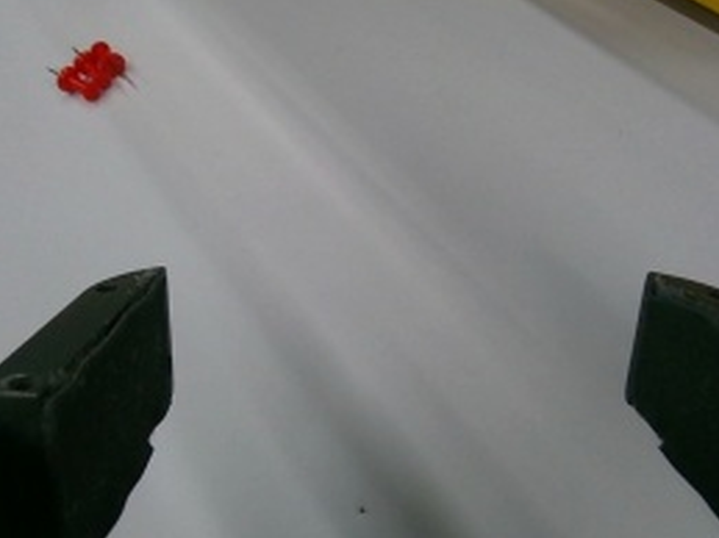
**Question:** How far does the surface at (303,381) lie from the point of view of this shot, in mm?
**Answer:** 152 millimeters.

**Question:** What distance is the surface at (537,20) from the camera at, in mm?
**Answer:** 212 millimeters.

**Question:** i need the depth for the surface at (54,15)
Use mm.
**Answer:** 238 millimeters.

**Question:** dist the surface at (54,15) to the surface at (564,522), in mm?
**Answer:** 254 millimeters.

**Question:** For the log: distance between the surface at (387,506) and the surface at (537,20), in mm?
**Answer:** 169 millimeters.

